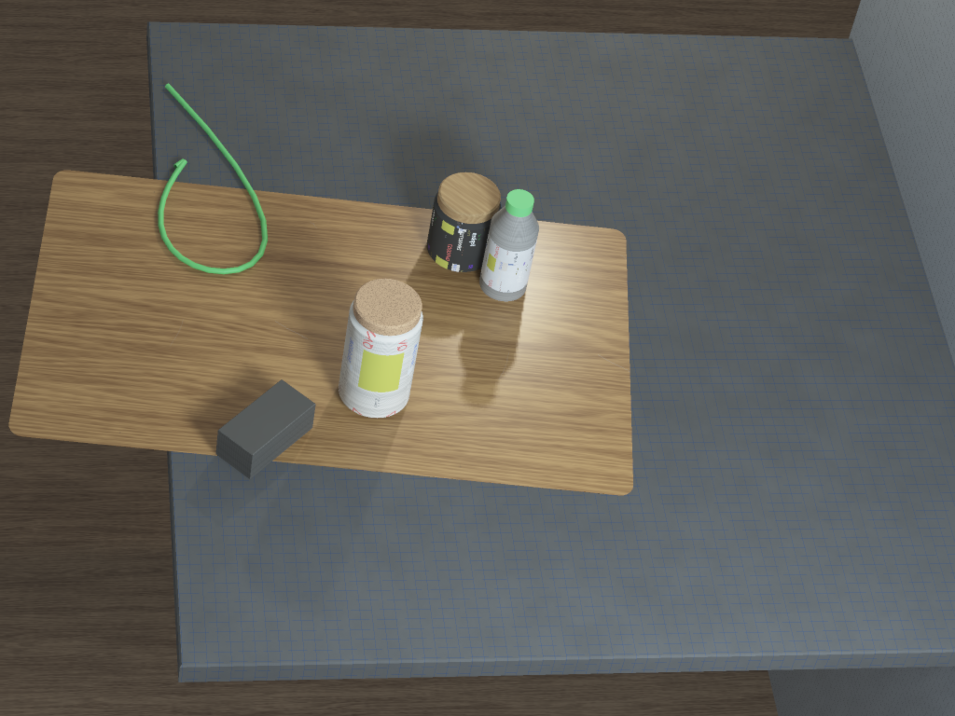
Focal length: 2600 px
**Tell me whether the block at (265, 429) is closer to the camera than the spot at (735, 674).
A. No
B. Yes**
B.

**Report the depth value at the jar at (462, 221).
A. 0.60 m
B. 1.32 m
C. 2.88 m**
C.

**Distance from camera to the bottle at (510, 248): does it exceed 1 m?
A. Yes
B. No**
A.

